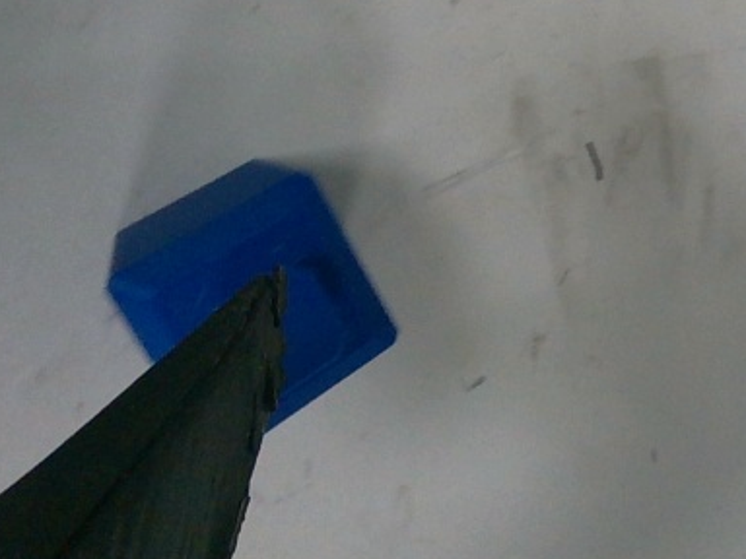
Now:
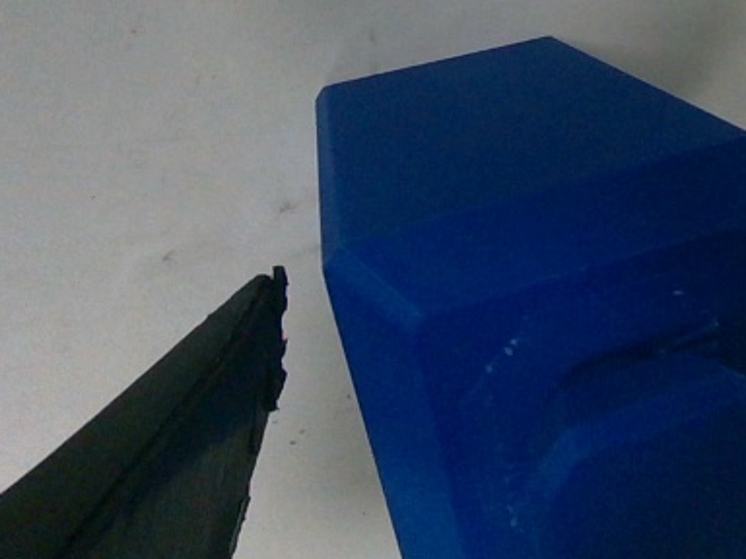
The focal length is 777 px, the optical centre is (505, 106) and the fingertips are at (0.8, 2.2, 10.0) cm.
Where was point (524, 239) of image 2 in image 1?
[201, 249]
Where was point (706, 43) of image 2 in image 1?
[362, 132]
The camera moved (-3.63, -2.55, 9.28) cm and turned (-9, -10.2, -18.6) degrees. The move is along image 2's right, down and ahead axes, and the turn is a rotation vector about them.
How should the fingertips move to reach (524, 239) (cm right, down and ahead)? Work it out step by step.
In image 1: (201, 249)
Lens distortion: small
Corrected for the turn = (201, 249) rotated by (9, 10.2, 18.6) degrees = (343, 47)
Parallax in y = 47 − 239 = -192 px
Pixels from centre = 47 − 106 = -59 px
Depth = (focal length × move down − pixels from centre × move ahead) / parallax = (777 × (-2.55) − (-59) × 9.28) / (-192) = (-1981.35 − (-547.52)) / (-192) = -1433.83 / (-192) = 7.5 cm
Right of the camera = (x − centre x) × depth / focal length = (524 − 505) × 7.5 / 777 = 0.2 cm
Down from the camera = (y − centre y) × depth / focal length = (239 − 106) × 7.5 / 777 = 1.3 cm
Offset = (right, down, depth) − fingertips = (0.2, 1.3, 7.5) − (0.8, 2.2, 10.0) = (-0.6, -0.9, -2.5) cm
Would closing now pinch that exact spot? no
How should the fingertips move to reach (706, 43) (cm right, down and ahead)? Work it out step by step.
In image 1: (362, 132)
Lens distortion: small
Corrected for the turn = (362, 132) rotated by (9, 10.2, 18.6) degrees = (518, -13)
Parallax in x = 518 − 706 = -188 px
Pixels from centre = 518 − 505 = 13 px
Depth = (focal length × move right − pixels from centre × move ahead) / parallax = (777 × (-3.63) − 13 × 9.28) / (-188) = (-2820.51 − 120.64) / (-188) = -2941.15 / (-188) = 15.6 cm
Right of the camera = (x − centre x) × depth / focal length = (706 − 505) × 15.6 / 777 = 4.0 cm
Down from the camera = (y − centre y) × depth / focal length = (43 − 106) × 15.6 / 777 = -1.3 cm
Offset = (right, down, depth) − fingertips = (4.0, -1.3, 15.6) − (0.8, 2.2, 10.0) = (3.2, -3.5, 5.6) cm
Would closing now pinch that exact spot? no
